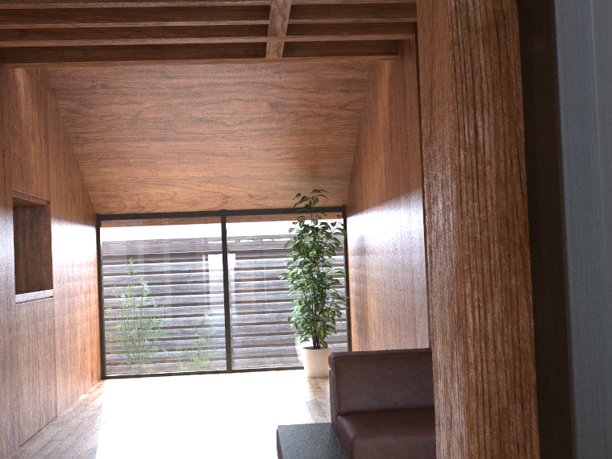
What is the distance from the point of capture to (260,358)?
6836 mm

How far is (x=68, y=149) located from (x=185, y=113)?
3.29 ft

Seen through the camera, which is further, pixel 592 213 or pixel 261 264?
pixel 261 264

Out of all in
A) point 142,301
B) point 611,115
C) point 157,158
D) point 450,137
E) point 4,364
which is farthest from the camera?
point 142,301

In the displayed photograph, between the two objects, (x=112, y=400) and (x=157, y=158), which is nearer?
(x=112, y=400)

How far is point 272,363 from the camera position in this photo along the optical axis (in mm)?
6841

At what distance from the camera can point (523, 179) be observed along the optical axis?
559 mm

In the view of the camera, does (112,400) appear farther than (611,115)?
Yes

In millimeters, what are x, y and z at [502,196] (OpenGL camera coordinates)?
(152, 25, -557)

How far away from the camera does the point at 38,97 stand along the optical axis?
496cm

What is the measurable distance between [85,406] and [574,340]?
5426 millimetres

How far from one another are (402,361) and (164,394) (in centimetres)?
286

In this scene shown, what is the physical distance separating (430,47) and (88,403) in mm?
5467

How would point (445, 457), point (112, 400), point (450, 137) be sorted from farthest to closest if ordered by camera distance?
1. point (112, 400)
2. point (445, 457)
3. point (450, 137)

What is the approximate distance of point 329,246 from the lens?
6.29 metres

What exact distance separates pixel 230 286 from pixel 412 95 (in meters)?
3.32

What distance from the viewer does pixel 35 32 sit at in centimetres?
383

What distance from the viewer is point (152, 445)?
4.17 metres

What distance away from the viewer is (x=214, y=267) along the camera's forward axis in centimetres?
684

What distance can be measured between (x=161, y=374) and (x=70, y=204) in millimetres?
1930

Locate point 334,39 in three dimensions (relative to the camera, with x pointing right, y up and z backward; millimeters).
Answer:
(159, 1072, -4053)

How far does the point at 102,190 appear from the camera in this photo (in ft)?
21.1

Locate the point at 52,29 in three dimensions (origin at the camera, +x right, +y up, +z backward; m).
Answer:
(-1.37, 1.08, -3.84)
